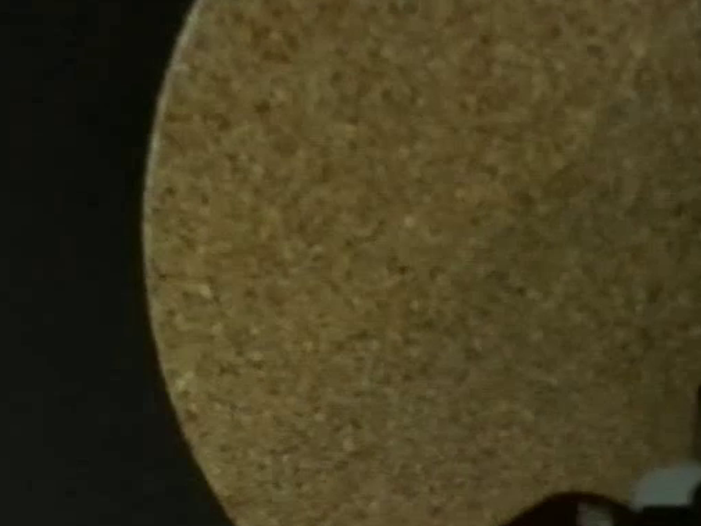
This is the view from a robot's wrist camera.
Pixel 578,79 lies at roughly 0.153 meters from the camera.
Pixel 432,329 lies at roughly 0.166 meters from the camera.
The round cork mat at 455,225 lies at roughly 0.161 meters from the camera.
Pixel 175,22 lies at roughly 0.167 meters from the camera.
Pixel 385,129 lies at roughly 0.159 meters from the camera.
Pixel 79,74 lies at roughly 0.173 meters from the camera.
